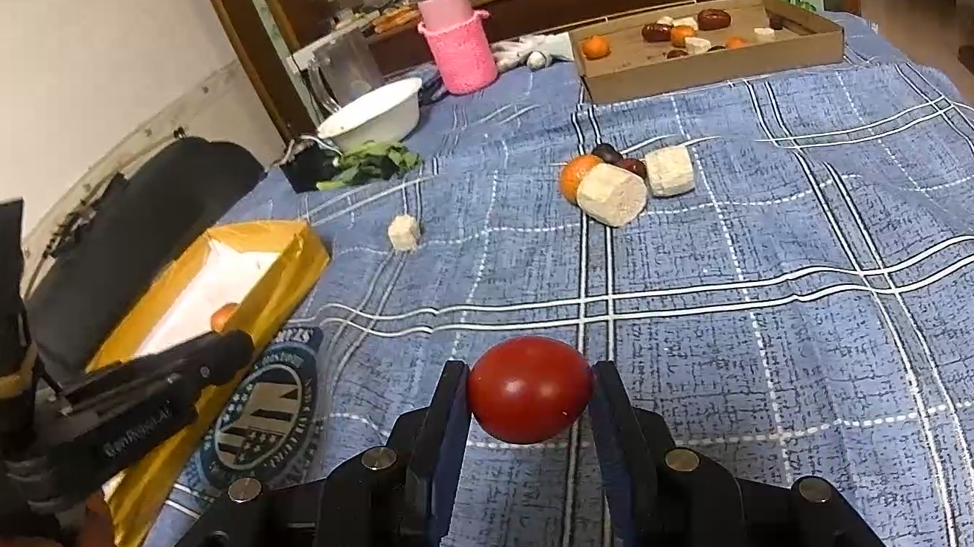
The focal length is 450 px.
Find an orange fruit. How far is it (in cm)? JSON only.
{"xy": [574, 172], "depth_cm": 29.5}
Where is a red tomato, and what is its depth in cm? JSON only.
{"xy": [529, 388], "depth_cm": 10.3}
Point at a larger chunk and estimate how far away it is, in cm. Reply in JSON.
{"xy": [611, 193], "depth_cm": 26.7}
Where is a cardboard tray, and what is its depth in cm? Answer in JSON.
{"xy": [632, 77], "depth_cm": 40.3}
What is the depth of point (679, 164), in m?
0.271
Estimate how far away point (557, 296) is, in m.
0.252
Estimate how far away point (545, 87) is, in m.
0.519
